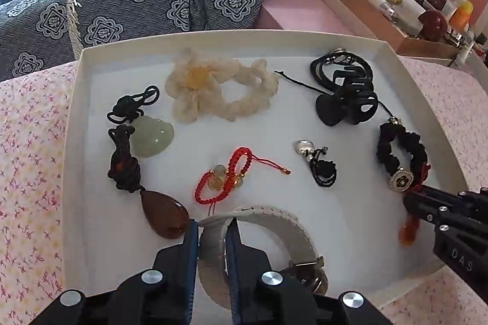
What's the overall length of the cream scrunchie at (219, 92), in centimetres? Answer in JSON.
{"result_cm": 9.0}
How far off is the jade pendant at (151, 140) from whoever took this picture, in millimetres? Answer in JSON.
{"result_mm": 188}
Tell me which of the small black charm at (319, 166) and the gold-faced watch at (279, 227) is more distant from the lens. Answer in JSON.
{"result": "small black charm"}
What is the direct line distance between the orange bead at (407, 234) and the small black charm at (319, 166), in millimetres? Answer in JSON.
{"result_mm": 102}
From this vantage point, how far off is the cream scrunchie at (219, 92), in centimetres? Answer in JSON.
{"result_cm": 20.3}
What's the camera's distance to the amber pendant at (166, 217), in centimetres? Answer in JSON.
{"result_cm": 16.1}
